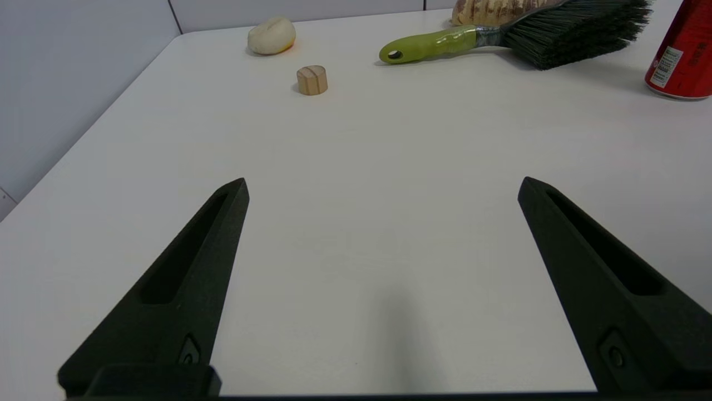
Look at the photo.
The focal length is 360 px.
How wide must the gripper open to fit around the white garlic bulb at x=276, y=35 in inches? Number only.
1.8
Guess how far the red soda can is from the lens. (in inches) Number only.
12.5
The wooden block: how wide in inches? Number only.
1.2
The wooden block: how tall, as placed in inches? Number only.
0.9
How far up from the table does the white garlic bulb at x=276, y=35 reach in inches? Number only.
1.5
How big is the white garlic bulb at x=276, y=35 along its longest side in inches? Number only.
2.6
